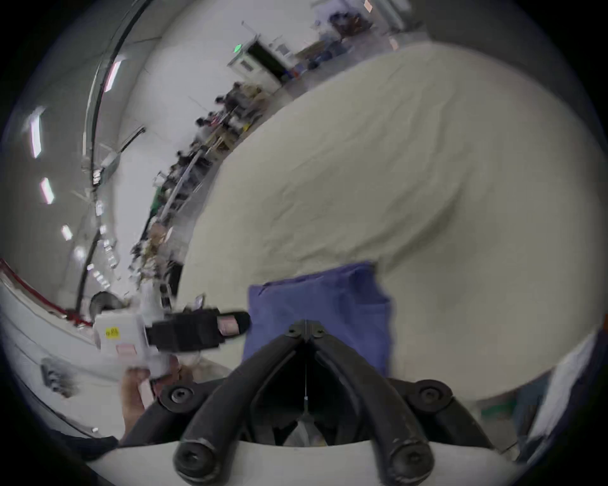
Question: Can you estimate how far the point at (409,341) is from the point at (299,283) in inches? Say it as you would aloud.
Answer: nine inches

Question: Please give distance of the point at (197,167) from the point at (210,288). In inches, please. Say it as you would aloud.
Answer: two hundred thirty-six inches

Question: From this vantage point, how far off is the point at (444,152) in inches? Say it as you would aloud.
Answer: ten inches

